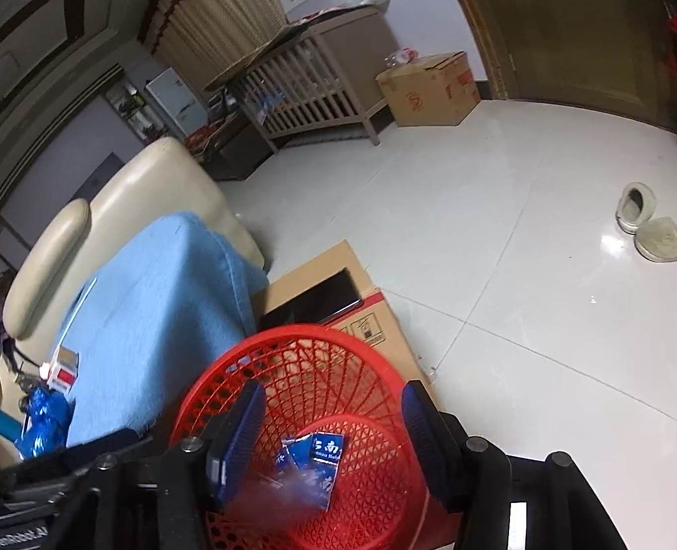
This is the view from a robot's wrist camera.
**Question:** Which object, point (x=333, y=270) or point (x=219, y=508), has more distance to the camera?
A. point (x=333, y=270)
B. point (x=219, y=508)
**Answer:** A

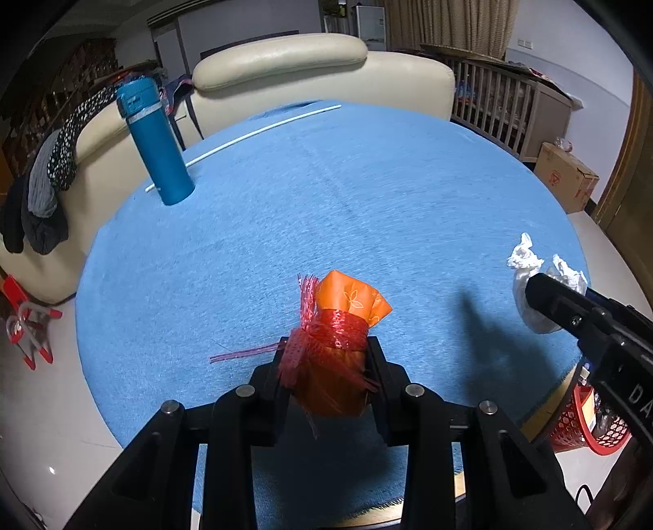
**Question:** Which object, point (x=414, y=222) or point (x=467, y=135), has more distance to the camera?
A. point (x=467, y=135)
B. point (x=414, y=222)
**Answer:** A

